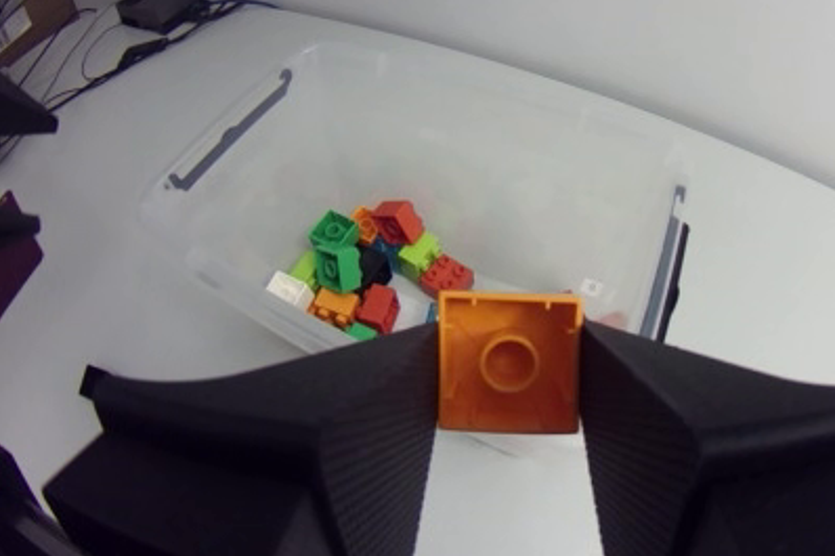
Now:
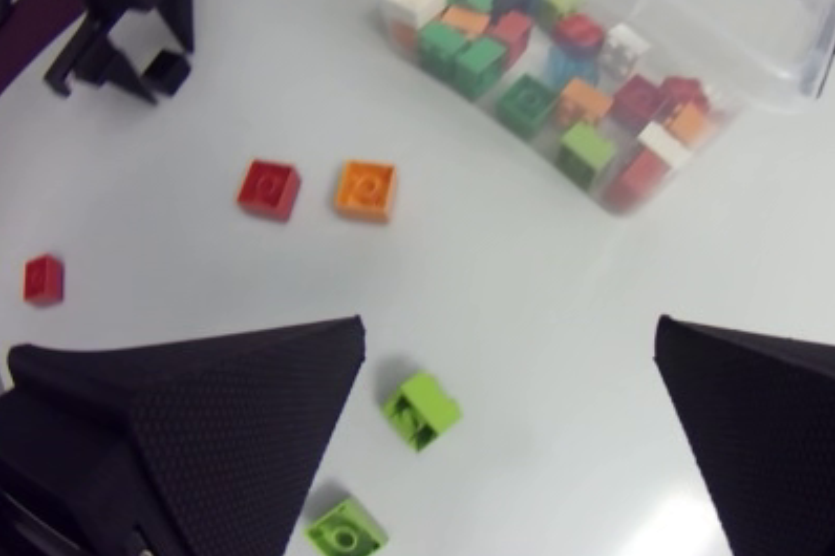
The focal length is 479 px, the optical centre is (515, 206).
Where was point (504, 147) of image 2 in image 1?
hidden
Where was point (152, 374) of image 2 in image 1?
on the gripper
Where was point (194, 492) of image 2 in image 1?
on the gripper
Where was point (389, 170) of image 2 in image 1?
hidden
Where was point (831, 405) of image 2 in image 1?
on the gripper
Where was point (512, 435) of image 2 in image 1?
out of view
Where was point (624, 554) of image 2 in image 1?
out of view
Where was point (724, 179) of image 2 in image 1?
hidden
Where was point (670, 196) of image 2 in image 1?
hidden
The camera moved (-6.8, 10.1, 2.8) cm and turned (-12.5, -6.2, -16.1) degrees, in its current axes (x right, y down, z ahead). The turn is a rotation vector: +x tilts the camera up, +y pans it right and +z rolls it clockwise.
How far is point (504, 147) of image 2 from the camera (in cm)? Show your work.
Same point in image 1: hidden, so can't triangulate
Estimated depth ≈ 32.4 cm
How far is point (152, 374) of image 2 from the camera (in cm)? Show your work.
Same point in image 1: it moves with the camera, so can't triangulate
Estimated depth ≈ 4.2 cm
